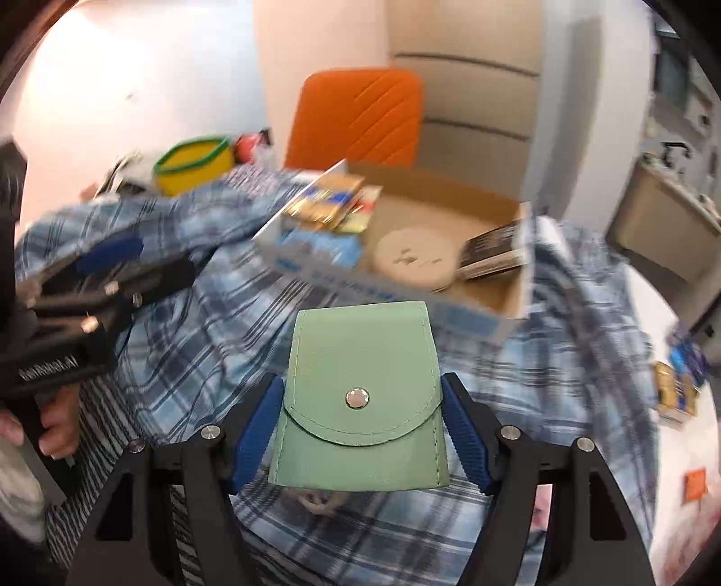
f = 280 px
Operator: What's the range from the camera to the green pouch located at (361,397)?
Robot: 4.3 inches
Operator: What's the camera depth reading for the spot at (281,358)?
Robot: 8.1 inches
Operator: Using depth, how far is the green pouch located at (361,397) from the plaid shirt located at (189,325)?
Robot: 7.9 inches
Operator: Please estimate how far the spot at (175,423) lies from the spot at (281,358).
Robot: 4.1 inches
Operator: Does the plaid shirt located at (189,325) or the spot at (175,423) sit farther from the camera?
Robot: The plaid shirt located at (189,325)
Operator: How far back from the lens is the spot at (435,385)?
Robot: 4.4 inches
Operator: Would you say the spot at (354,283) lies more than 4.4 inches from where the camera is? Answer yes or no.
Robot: Yes
